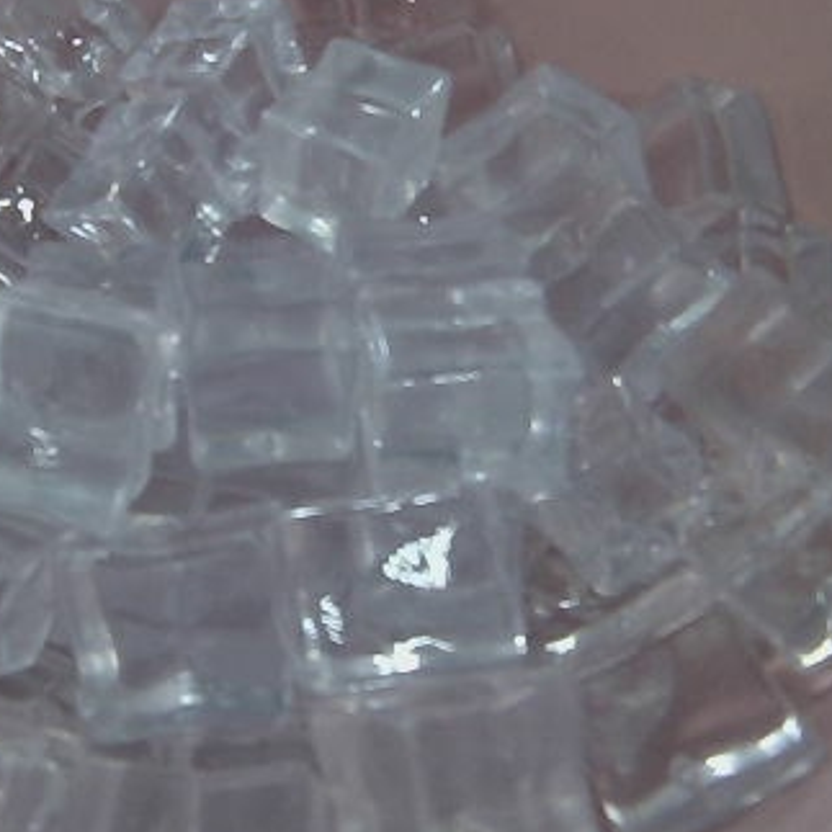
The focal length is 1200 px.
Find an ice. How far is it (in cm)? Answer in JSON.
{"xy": [343, 145], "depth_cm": 18.8}
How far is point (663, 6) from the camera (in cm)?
20.1
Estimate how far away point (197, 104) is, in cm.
19.3
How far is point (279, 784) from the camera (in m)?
0.12
